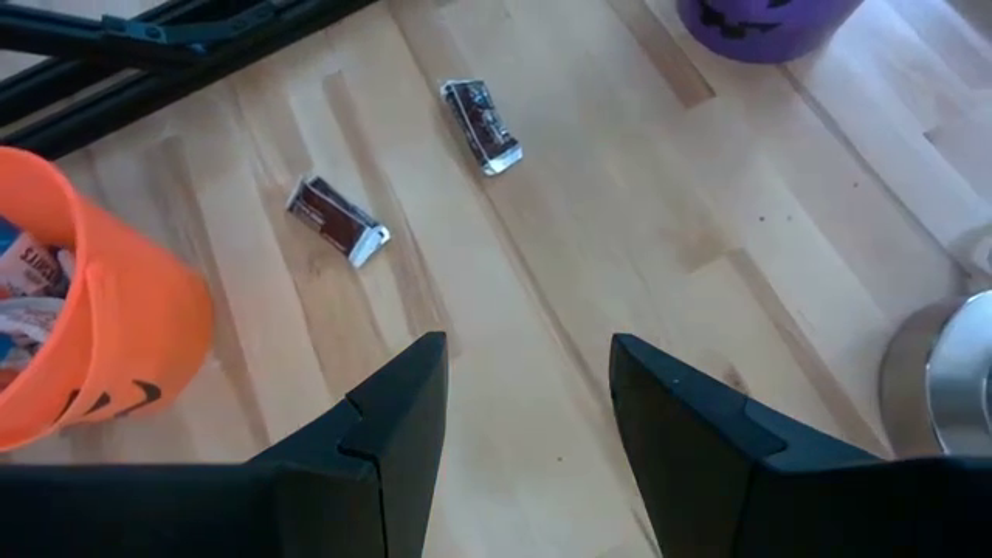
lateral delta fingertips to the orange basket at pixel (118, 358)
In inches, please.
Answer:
7.7 inches left
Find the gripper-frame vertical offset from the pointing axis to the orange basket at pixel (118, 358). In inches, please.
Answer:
2.7 inches down
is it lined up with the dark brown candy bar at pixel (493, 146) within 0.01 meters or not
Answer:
no
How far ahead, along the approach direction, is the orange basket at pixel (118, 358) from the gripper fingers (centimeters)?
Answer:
12.1 centimeters
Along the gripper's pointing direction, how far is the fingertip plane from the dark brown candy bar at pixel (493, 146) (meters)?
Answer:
0.245 meters
